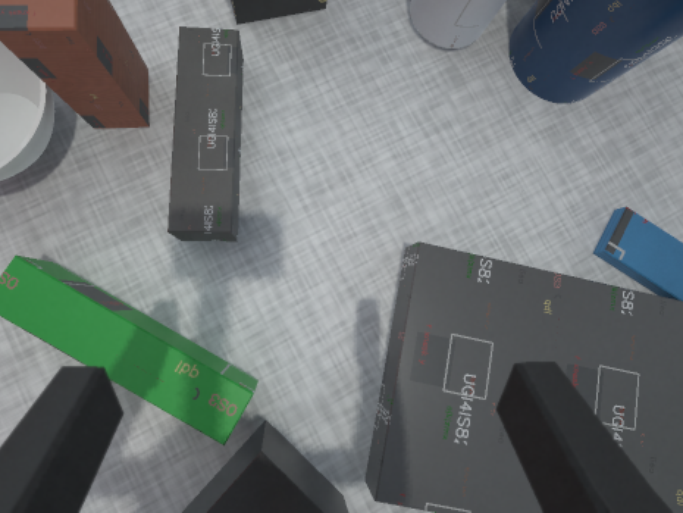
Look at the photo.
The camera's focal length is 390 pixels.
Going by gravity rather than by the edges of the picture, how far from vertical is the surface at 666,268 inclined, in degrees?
90
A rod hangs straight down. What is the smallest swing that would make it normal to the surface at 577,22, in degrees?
88
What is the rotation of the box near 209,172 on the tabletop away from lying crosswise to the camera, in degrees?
90
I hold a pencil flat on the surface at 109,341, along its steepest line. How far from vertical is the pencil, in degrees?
90
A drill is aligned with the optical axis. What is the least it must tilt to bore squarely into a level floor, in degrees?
11
